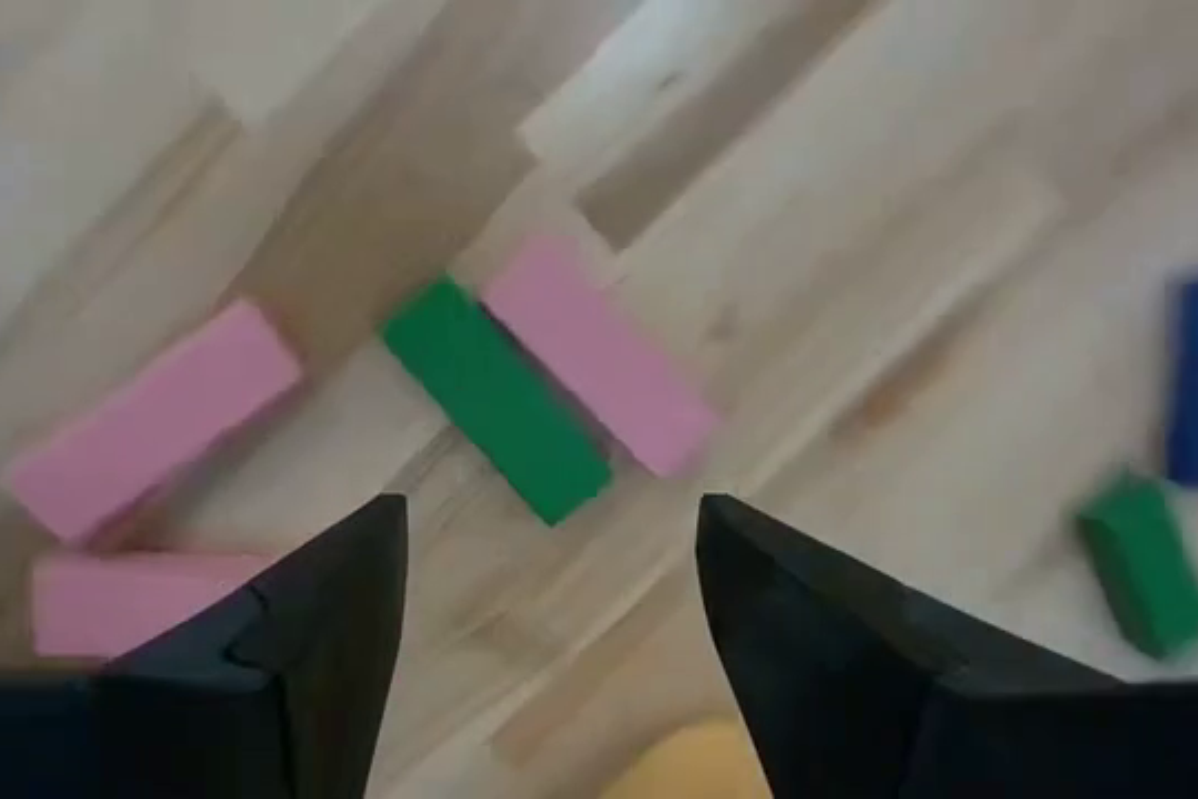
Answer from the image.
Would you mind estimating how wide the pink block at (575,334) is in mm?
26 millimetres
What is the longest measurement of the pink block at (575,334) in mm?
78 millimetres
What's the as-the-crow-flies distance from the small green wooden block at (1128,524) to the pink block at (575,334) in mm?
219 millimetres
